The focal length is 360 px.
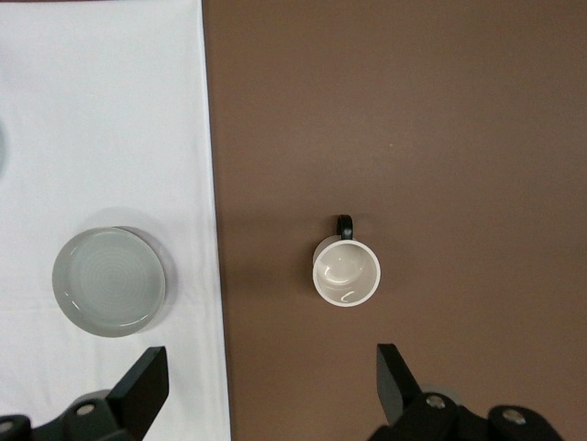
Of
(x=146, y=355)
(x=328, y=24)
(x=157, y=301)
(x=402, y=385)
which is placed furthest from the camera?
(x=157, y=301)

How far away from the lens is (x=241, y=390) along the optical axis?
60.6 cm

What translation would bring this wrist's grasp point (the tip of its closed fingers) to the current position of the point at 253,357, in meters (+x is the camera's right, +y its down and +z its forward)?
(-0.061, 0.170, 0.435)

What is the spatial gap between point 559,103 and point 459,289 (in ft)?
1.070

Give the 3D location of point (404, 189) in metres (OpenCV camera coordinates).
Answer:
(0.171, -0.051, 0.562)

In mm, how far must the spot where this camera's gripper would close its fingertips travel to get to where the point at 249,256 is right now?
421

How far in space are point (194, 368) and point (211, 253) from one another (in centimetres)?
20.4

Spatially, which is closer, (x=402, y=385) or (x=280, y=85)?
(x=402, y=385)

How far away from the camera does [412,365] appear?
0.595 meters

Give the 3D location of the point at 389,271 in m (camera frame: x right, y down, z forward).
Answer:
(0.152, 0.081, 0.579)

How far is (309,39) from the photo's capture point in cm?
53.6

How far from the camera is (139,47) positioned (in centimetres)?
54.2

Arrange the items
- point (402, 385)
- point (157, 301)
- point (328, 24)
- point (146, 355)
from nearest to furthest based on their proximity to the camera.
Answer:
point (402, 385)
point (146, 355)
point (328, 24)
point (157, 301)

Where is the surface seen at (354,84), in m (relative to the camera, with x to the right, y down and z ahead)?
(0.090, -0.210, 0.543)

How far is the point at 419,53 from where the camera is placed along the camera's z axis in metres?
0.536

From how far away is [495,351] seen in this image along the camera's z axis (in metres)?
0.589

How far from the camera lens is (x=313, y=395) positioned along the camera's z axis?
23.79 inches

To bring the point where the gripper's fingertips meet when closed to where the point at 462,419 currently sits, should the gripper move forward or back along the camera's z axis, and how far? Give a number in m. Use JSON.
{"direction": "back", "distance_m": 0.064}

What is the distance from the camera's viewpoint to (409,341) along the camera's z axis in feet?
1.937

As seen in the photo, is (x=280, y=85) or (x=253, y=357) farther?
(x=253, y=357)

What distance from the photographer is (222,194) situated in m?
0.568

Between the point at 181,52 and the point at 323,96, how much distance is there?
0.750 feet

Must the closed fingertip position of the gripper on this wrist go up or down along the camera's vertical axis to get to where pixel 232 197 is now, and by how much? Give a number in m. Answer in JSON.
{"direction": "up", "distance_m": 0.099}

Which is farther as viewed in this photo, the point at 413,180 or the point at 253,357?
the point at 253,357

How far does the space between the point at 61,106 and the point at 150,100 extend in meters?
0.143

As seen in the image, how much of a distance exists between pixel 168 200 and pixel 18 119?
10.55 inches

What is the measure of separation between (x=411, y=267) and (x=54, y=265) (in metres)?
0.578
